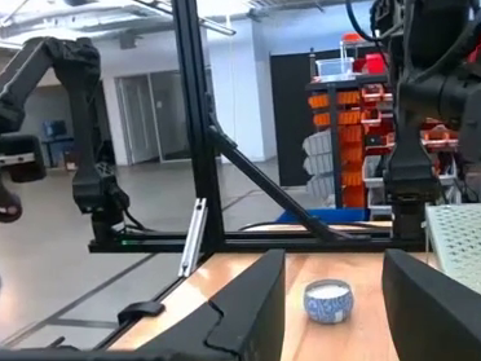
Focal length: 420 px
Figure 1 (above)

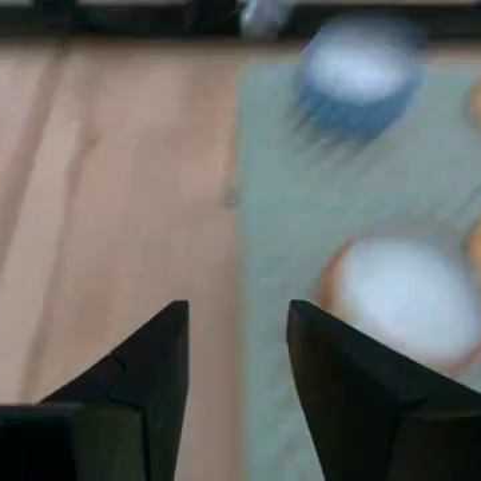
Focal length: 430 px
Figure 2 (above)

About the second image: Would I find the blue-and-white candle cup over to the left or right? Right.
